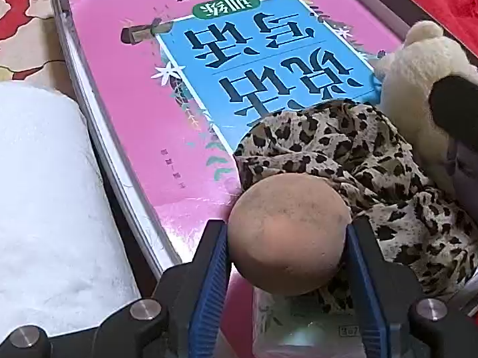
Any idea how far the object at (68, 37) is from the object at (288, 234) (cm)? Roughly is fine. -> 19 cm
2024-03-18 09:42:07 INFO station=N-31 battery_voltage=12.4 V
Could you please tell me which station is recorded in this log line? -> Station N-31.
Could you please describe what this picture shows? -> A gripper with dark fingers is at a round, brownish-pink object, with a spotted cloth, a pink and blue cover with Chinese characters, a cream plush toy and a white item around it.
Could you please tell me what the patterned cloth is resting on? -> It is resting on a pink book or booklet with a blue panel on its cover.
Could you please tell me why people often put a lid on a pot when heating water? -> A lid keeps heat and steam in, so the water boils sooner and less energy is used.
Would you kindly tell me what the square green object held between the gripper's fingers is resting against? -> The held object is actually round and brownish-pink, not square and green.
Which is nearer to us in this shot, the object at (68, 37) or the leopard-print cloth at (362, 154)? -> the leopard-print cloth
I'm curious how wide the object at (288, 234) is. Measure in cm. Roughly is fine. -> 3 cm
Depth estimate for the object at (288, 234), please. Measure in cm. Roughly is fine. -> 10 cm
